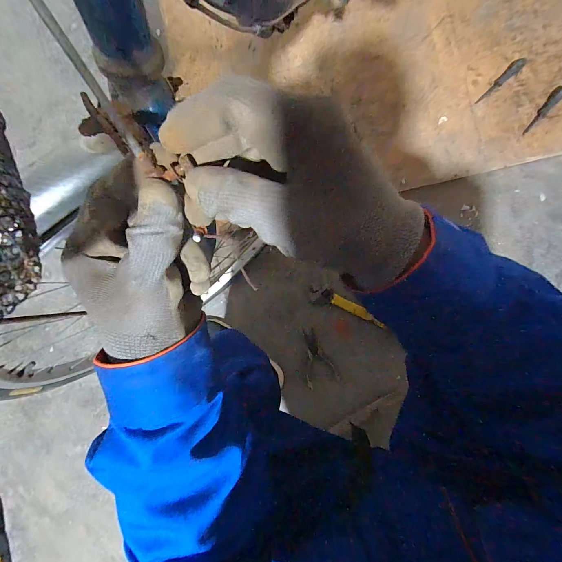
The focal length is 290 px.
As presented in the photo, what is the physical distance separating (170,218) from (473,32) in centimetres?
99.6

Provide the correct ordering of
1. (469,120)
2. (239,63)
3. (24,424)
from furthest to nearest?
(24,424)
(239,63)
(469,120)

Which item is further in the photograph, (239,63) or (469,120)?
(239,63)

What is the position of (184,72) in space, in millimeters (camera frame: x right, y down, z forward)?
(-271, -583, 803)

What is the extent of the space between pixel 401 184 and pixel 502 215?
0.852 ft

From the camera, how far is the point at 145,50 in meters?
0.17

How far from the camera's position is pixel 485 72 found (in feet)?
2.33

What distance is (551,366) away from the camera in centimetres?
20.8

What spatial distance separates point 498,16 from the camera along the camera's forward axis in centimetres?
72.8

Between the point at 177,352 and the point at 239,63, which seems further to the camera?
the point at 239,63

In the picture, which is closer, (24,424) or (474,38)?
(474,38)

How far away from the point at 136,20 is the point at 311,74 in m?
0.78

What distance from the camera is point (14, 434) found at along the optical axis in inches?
33.55

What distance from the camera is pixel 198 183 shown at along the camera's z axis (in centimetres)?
16.2

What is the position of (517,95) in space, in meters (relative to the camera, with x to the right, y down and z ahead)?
(0.571, -0.449, 0.692)

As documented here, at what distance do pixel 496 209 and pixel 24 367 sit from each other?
1014 millimetres

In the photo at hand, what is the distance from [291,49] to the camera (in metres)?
0.78

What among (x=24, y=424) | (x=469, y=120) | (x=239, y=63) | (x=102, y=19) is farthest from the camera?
(x=24, y=424)

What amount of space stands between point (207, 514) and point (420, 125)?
87.5 cm

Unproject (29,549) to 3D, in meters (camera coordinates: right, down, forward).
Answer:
(-0.761, 0.815, 0.869)

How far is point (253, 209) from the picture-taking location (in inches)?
5.99

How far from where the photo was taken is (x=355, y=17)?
30.43 inches

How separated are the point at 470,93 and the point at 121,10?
2.814 feet
